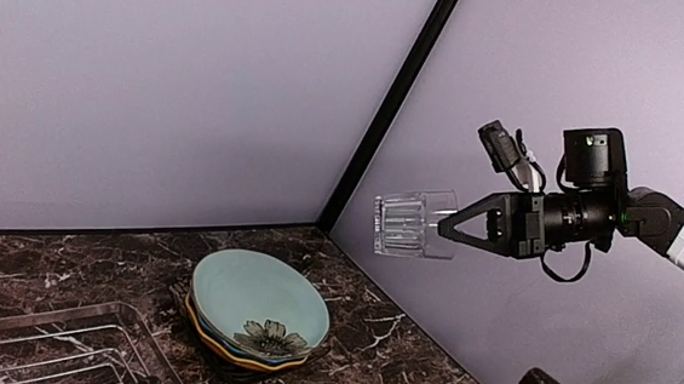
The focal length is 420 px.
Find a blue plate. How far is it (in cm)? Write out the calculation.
Position in the image: (257, 302)
Endpoints: (197, 268), (320, 342)
Size in pixels = √((320 − 197)² + (342 − 268)²) = 144 px
True size ≈ 19.1 cm
Distance = focal length × true size ÷ size in pixels = 420 × 19.1 ÷ 144 = 55.7 cm
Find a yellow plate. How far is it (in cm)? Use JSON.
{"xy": [252, 365], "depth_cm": 46.5}
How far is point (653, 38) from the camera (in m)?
0.568
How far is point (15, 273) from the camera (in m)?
0.418
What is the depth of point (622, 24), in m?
0.605
